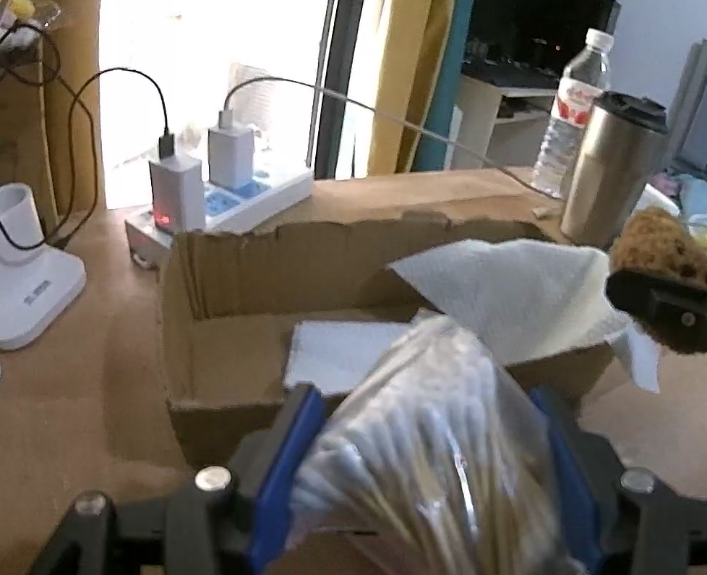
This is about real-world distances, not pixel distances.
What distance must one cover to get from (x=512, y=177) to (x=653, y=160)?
22.1 cm

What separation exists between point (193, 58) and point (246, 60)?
23.9 cm

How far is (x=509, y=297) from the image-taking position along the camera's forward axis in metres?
0.277

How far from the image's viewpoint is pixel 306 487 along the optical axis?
0.289 ft

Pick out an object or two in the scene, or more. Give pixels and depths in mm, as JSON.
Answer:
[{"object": "cardboard box", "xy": [397, 280], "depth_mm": 310}]

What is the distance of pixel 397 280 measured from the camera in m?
0.310

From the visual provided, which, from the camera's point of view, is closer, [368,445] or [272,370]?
[368,445]

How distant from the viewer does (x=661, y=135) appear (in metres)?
0.331

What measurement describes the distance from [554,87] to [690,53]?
0.893m

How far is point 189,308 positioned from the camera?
0.890 feet

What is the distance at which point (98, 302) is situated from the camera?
29.4 cm

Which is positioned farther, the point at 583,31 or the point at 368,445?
the point at 583,31

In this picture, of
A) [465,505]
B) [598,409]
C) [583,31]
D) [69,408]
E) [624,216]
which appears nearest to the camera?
[465,505]

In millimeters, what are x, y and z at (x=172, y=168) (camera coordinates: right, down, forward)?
(-132, -83, 293)

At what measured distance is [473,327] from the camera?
28.8 cm

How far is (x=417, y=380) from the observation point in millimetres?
104

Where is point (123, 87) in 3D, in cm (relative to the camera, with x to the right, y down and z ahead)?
(-109.6, -89.8, 169.6)

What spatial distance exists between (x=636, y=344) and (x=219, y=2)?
1.743 m
